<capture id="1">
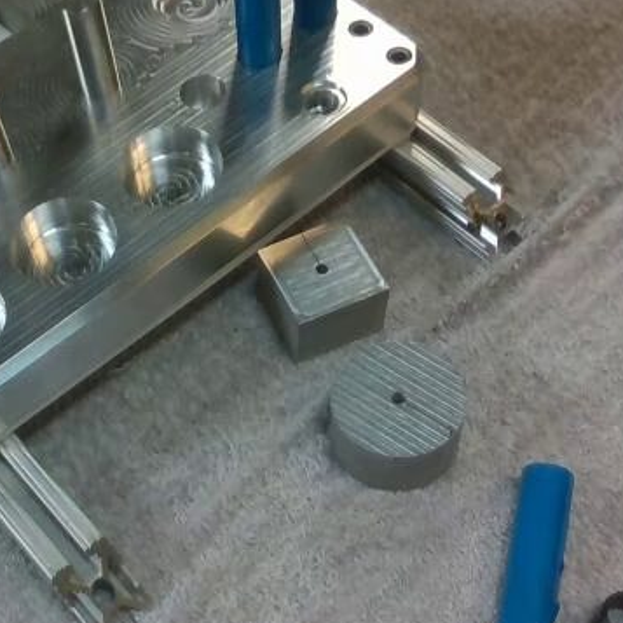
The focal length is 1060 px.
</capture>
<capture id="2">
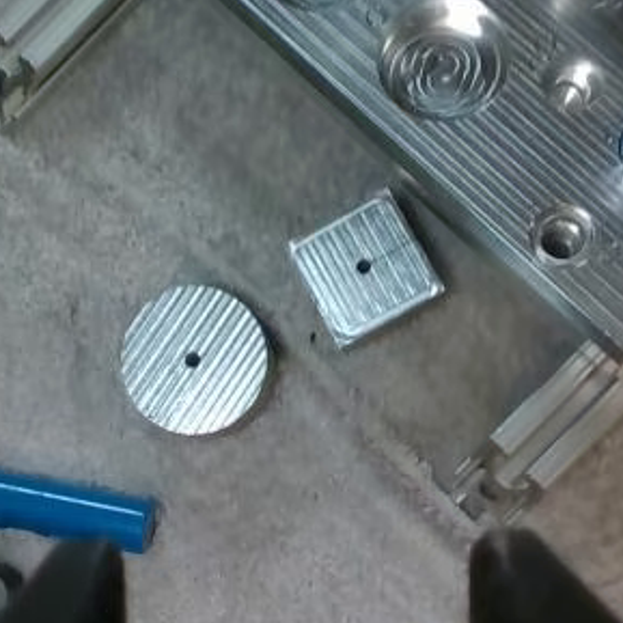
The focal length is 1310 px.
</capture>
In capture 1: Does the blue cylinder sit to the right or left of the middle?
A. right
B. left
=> A. right
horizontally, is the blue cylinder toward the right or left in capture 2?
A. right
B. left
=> B. left
